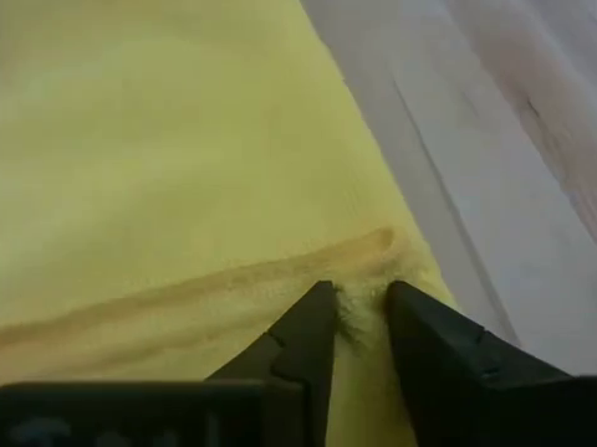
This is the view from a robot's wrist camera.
Query: For the yellow towel located at [356, 298] and the surface at [452, 50], which is farther from the camera?
Result: surface at [452, 50]
Query: For the surface at [505, 239] and the surface at [468, 328], which is farther from the camera?
Result: surface at [505, 239]
Query: For the surface at [37, 301] and the surface at [490, 246], which is farther from the camera?
Result: surface at [490, 246]
Query: So how far away from us is the surface at [416, 273] in this picture in centimetres? Round it.
Result: 11
